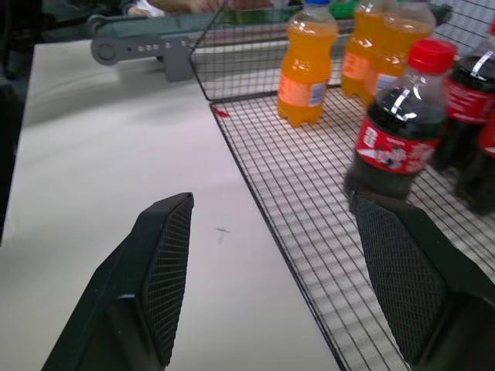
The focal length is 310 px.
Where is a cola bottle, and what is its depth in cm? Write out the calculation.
Pixel: (403, 125)
Edges: (369, 108), (440, 135)
Size in pixels = sqrt((440 - 369)^2 + (135 - 108)^2) = 76 px
Real size ≈ 5.6 cm
Distance = focal length * real size / size in pixels = 310 * 5.6 / 76 = 22.8 cm
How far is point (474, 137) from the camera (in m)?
0.30
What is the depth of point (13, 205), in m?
0.29
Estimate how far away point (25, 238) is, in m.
0.27
